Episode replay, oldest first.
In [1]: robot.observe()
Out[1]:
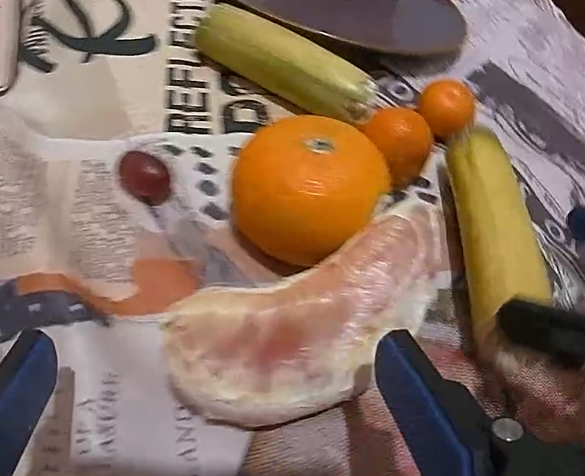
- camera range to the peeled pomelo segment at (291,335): 0.14 meters.
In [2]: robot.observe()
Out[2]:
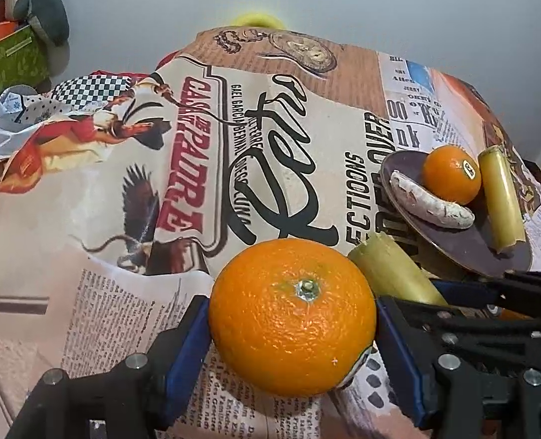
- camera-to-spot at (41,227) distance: 0.19 meters.
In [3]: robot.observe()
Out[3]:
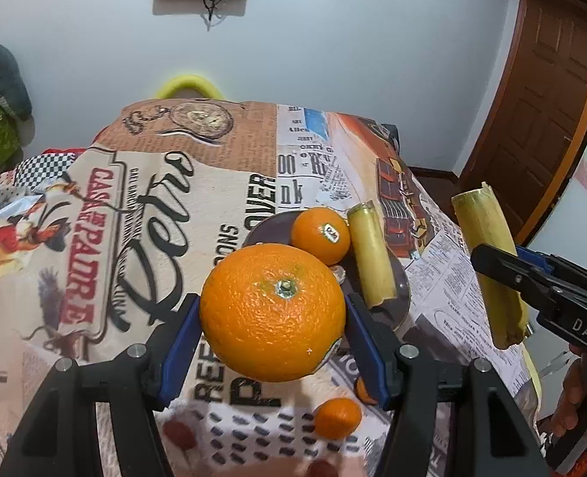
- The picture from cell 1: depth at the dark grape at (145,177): 0.18 meters.
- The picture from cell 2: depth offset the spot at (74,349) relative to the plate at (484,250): -0.09 meters.
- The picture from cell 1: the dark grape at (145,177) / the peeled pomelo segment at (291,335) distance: 0.09 meters.
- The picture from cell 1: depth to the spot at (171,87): 0.23 meters.
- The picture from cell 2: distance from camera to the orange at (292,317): 0.09 meters.
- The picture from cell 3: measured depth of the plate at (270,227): 0.31 meters.
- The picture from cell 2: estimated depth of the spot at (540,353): 0.08 meters.
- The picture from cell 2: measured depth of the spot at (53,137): 0.22 meters.
